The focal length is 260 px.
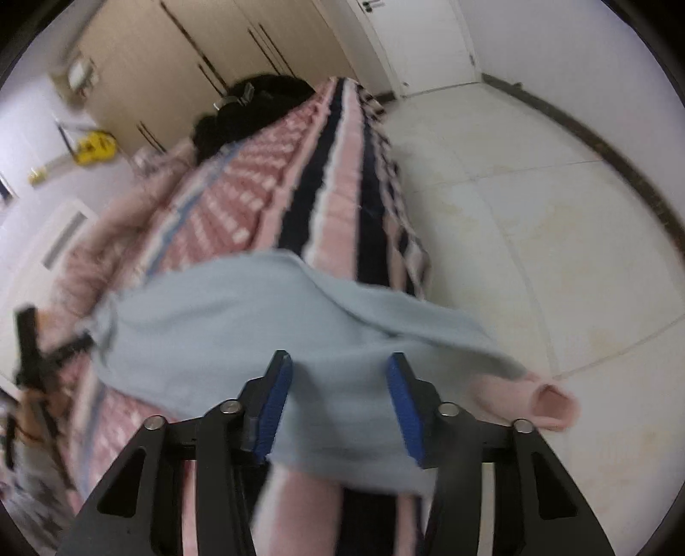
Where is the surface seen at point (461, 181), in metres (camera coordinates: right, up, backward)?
(0.515, 0.450, -0.935)

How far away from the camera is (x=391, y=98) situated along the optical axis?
1.882 m

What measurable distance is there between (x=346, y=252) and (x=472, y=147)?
1268 mm

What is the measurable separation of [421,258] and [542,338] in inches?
18.73

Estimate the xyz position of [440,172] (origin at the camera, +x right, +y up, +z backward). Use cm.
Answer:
(46.2, 52.7, -102.4)

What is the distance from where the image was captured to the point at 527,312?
0.552m

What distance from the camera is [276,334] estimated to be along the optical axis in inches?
6.69

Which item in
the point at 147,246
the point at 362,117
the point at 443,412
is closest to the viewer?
the point at 443,412

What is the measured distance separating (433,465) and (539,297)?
0.717 metres

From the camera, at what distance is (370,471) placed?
0.108 metres

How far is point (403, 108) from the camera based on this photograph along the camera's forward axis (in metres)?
1.693

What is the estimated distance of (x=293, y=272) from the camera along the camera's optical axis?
201mm

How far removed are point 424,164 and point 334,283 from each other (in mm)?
1186

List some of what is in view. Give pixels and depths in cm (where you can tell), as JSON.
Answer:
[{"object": "pink slipper", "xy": [535, 402]}, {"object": "tiled floor", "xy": [557, 214], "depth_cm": 64.6}, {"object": "pants", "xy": [223, 324], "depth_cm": 19.2}]

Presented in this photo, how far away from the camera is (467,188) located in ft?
2.941

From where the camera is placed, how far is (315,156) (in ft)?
1.127

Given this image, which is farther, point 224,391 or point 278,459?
point 224,391

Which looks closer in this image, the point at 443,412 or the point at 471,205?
the point at 443,412
